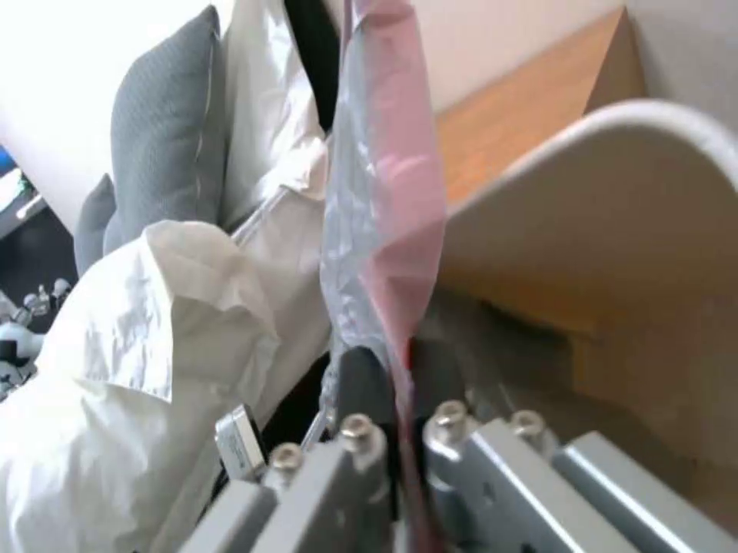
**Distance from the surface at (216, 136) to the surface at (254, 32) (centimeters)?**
16.9 centimetres

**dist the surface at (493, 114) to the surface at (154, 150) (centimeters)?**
58.2 centimetres

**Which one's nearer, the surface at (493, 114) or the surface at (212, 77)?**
the surface at (493, 114)

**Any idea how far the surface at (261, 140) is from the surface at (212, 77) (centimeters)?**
11.7 centimetres

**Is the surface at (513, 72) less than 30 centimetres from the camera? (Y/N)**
N

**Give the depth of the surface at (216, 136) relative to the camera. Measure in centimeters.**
70.7 centimetres

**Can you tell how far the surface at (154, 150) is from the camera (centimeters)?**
67.1 centimetres

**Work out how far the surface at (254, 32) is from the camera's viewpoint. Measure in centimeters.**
71.8 centimetres

